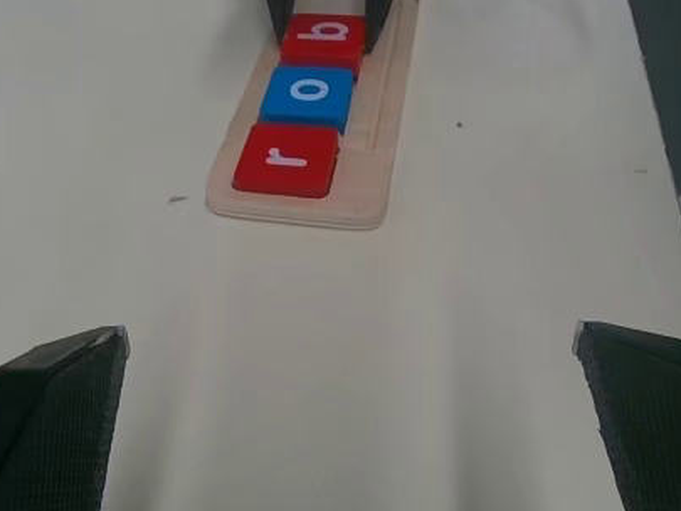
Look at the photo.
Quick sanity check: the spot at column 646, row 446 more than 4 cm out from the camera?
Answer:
yes
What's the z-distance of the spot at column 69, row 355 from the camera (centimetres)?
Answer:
It's 8.1 cm away.
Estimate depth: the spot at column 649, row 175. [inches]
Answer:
The depth is 10.4 in.
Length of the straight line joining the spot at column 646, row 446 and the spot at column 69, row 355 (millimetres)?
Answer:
I get 74 mm.
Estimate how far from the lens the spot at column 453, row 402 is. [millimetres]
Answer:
It's roughly 198 mm from the lens.
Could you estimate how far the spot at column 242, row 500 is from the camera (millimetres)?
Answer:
That's 177 mm.
